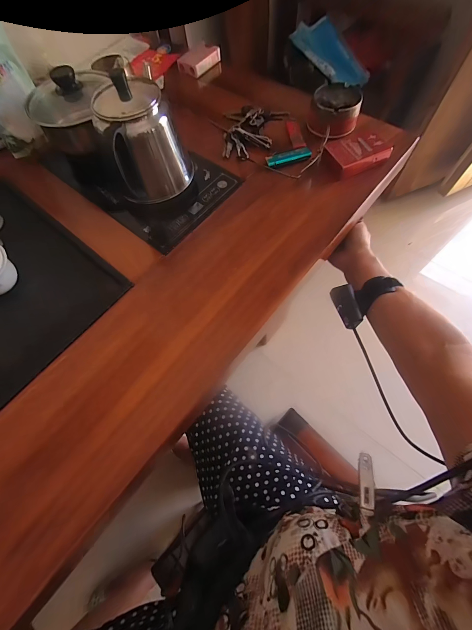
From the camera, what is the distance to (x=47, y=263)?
431 mm

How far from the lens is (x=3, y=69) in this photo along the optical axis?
44.0 cm

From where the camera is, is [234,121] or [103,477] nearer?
[103,477]

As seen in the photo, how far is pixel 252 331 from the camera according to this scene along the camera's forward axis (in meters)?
0.352

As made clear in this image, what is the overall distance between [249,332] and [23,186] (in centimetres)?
56.3

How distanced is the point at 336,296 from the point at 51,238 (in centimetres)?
47.1

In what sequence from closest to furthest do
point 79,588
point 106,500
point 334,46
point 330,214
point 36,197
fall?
1. point 106,500
2. point 330,214
3. point 36,197
4. point 79,588
5. point 334,46

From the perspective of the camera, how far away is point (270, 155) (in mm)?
457

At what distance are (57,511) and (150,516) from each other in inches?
25.35

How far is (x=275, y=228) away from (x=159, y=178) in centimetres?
19.5

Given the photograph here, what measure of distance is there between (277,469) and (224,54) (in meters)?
1.057

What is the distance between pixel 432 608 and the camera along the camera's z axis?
0.153 metres

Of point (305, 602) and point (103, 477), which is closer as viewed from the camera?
point (305, 602)

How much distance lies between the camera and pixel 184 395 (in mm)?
321

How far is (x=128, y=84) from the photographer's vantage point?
33.5 cm

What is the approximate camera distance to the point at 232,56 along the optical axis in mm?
778

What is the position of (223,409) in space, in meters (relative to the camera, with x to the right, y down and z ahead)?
(-0.024, 0.179, 0.505)

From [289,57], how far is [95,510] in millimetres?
1161

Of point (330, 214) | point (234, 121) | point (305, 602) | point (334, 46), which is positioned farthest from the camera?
point (334, 46)

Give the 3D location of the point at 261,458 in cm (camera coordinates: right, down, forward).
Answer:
(4.5, 24.9, 46.3)

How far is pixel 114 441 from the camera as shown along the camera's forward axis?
11.48 inches

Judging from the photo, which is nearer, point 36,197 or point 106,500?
point 106,500

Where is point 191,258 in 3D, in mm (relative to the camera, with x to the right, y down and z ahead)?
(-65, -81, 385)
